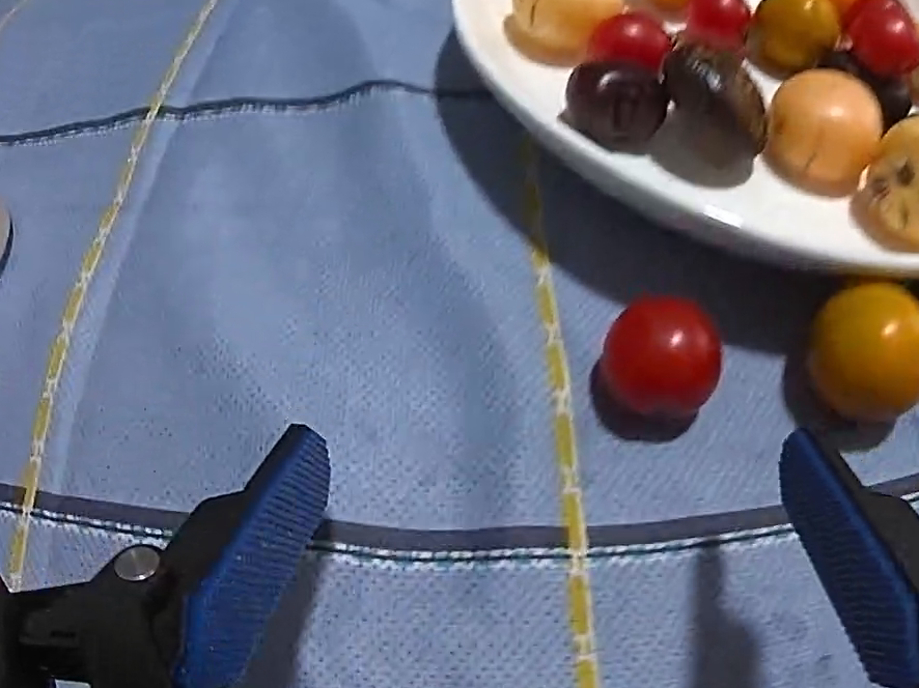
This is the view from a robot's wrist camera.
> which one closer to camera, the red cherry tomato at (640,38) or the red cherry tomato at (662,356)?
the red cherry tomato at (662,356)
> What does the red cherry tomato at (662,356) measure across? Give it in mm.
29mm
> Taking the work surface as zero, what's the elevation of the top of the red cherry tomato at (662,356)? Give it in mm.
25mm
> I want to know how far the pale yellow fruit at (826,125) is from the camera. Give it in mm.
194mm
